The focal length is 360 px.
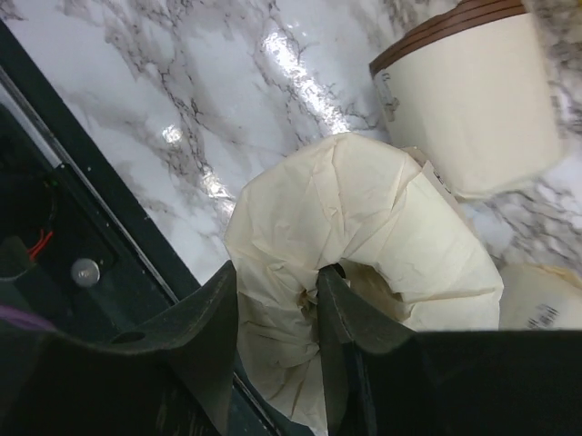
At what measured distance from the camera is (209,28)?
322 millimetres

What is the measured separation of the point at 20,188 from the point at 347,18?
32.4 centimetres

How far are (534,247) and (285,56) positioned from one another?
0.947ft

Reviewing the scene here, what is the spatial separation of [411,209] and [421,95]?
0.124 metres

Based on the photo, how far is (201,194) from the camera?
0.344 m

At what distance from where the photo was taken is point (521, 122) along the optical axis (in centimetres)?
21.2

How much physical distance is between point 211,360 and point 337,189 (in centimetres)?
7.6

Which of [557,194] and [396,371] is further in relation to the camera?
[557,194]

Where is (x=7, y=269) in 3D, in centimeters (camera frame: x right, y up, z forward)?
(-29.7, -5.1, 36.6)

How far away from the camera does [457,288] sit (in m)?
0.131

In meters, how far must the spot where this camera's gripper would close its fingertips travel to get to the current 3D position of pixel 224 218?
0.207

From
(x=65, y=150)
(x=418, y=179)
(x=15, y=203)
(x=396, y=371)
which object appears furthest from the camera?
(x=65, y=150)

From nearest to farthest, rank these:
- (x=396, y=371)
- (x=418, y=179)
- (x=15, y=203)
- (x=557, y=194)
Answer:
1. (x=396, y=371)
2. (x=418, y=179)
3. (x=15, y=203)
4. (x=557, y=194)

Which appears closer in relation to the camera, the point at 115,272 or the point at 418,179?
the point at 418,179

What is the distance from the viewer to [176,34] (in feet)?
1.067

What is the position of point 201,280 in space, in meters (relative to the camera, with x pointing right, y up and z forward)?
(-0.092, -0.060, 0.356)

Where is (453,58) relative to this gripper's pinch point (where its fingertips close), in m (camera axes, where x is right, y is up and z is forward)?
(0.100, 0.115, 0.060)

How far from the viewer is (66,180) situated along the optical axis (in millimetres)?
354

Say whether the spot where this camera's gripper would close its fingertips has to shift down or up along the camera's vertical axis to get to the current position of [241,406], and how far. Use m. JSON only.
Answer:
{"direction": "down", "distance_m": 0.178}

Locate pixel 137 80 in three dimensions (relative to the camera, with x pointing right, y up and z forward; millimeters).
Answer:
(-147, 132, 334)

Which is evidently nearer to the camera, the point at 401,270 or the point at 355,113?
the point at 401,270

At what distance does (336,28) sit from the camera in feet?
1.033

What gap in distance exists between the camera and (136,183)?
348 millimetres

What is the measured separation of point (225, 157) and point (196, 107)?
53 millimetres

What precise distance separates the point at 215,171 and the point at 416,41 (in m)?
0.204

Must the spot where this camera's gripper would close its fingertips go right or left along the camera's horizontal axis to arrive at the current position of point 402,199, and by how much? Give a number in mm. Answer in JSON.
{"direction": "right", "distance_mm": 46}

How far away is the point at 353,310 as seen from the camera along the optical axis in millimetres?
90
